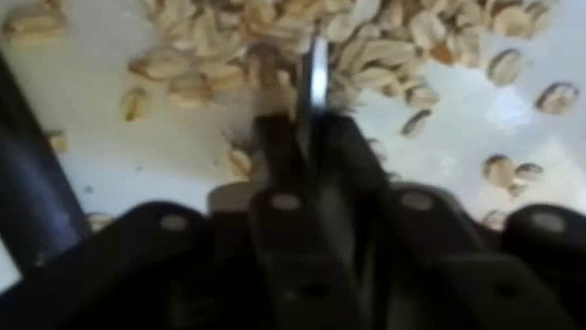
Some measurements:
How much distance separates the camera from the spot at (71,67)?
Somewhere near 154 millimetres.
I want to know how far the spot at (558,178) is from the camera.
It's 197 millimetres away.
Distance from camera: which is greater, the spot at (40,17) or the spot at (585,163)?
The spot at (585,163) is more distant.
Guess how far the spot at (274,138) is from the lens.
Estimated at 158 millimetres.
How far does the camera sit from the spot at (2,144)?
The spot at (2,144) sits about 154 millimetres away.
